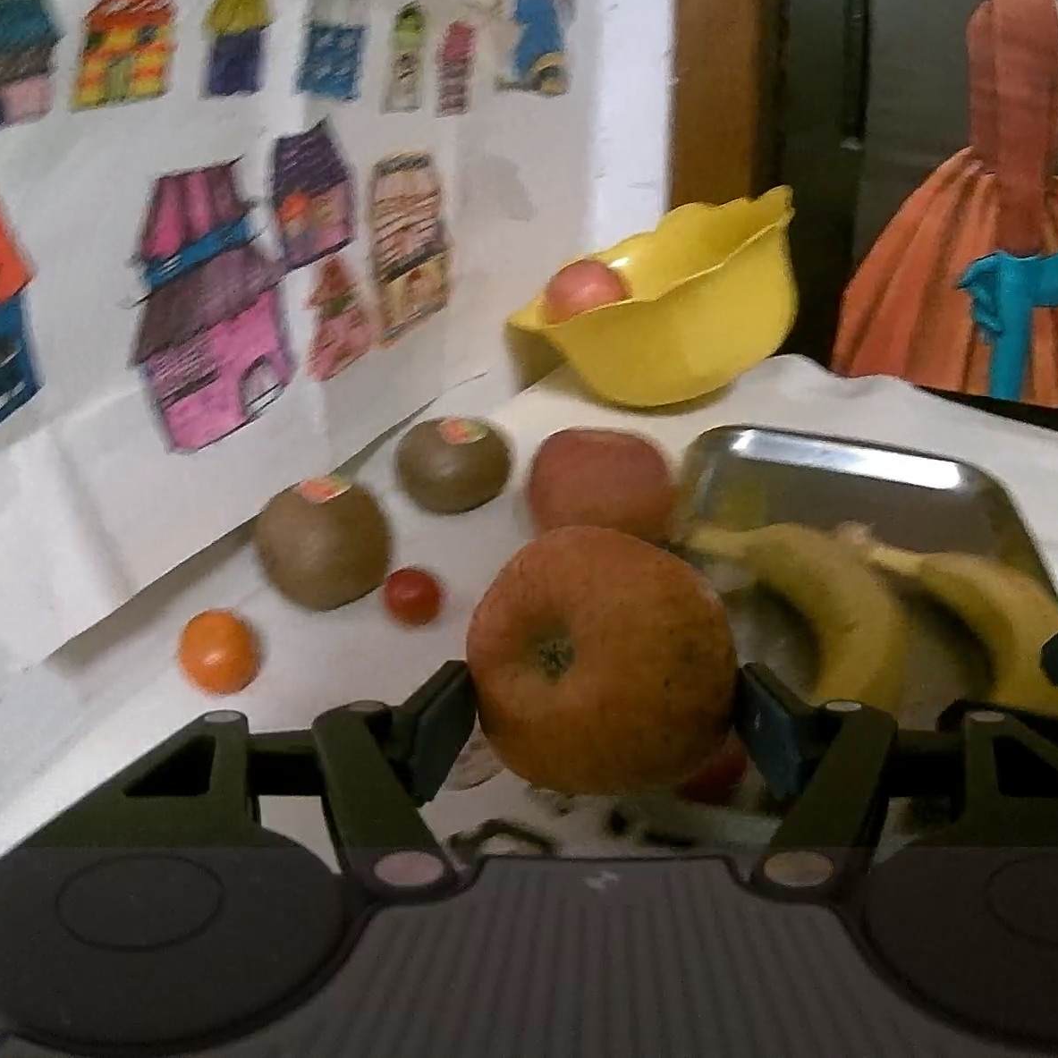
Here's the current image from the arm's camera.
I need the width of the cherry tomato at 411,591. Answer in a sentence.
To fit around the cherry tomato at 411,591, the fingers should spread 0.024 meters.
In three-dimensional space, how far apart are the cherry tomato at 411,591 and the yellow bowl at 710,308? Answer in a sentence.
From the cherry tomato at 411,591 to the yellow bowl at 710,308 it is 0.247 meters.
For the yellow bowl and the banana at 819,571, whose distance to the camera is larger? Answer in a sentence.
Of the yellow bowl and the banana at 819,571, the one with the larger depth is the yellow bowl.
